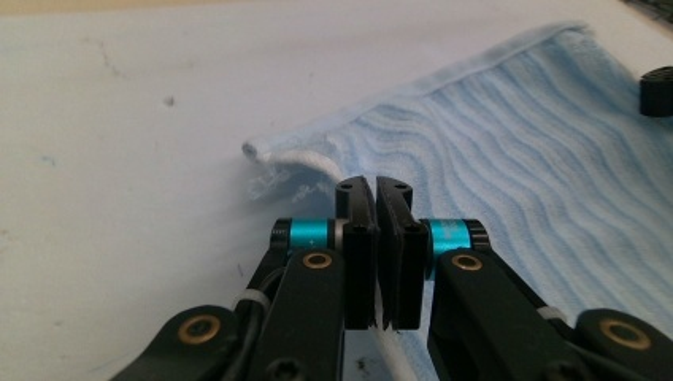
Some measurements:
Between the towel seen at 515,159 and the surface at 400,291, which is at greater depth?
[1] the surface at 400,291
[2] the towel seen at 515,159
2
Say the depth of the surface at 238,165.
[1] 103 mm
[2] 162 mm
2
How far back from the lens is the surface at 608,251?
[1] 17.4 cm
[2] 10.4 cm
1
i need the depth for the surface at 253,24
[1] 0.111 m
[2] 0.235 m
2
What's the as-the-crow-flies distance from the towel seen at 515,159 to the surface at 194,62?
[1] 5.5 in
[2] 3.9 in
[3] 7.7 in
3
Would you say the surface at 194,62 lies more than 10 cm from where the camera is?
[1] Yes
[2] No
1
